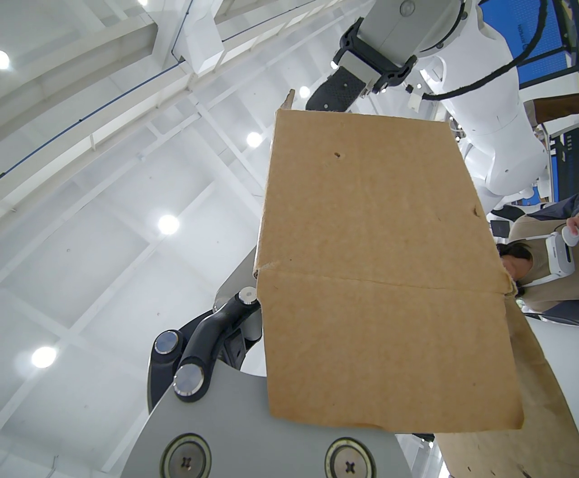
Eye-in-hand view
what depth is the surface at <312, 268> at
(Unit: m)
Depth: 0.062 m.
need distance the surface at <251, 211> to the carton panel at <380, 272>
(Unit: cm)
Roughly 479.8 cm in a straight line.
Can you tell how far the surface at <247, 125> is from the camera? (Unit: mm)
4748 mm or so.
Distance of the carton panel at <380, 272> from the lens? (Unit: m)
Roughly 0.060 m.
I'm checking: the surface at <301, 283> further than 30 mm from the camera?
yes
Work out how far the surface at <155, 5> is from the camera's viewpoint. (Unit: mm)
Depth: 3197 mm.
